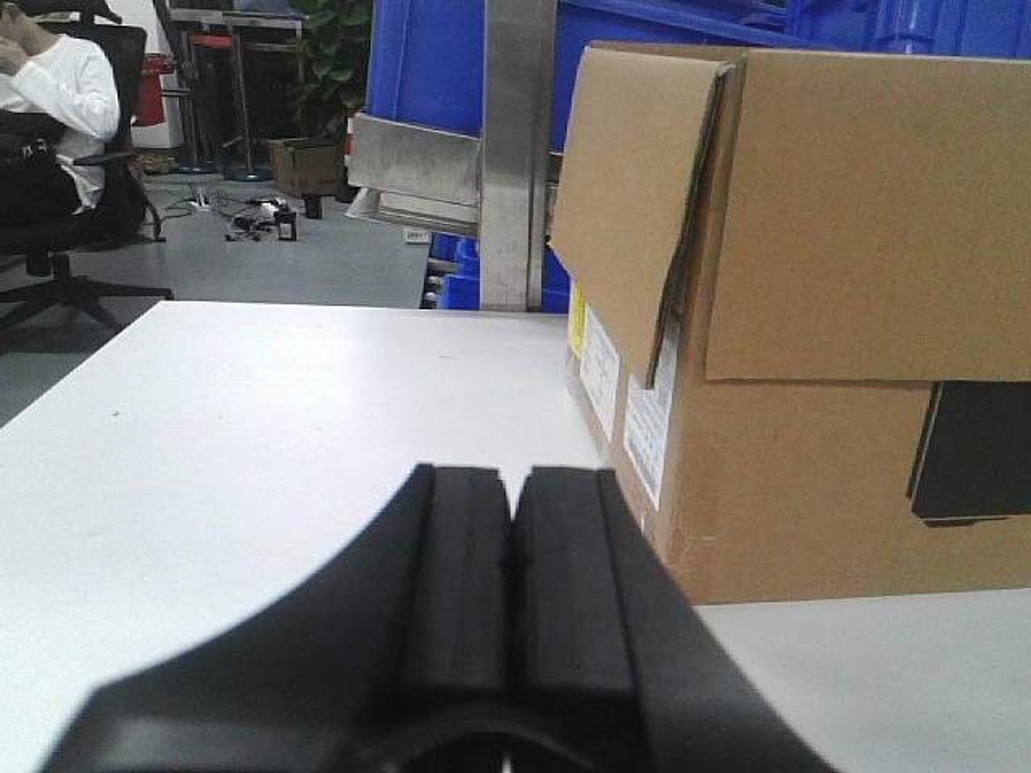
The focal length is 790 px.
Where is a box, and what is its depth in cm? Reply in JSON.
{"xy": [793, 237], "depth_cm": 29.7}
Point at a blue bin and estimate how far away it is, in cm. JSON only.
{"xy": [960, 28], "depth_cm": 70.8}
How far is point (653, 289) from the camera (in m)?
0.33
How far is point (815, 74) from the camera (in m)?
0.28
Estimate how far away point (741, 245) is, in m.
0.30
